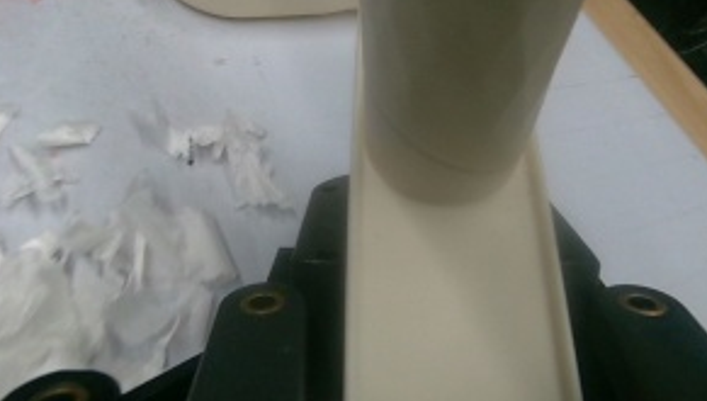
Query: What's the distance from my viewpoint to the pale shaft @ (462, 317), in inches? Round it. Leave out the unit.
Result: 3
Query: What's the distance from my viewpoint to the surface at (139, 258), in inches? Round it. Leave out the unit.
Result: 7
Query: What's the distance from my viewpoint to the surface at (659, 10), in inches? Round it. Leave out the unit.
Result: 56
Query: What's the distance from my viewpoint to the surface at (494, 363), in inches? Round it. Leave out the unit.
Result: 3
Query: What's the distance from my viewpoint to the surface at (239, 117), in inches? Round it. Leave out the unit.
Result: 8
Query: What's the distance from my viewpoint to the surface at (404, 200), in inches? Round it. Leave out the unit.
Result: 3
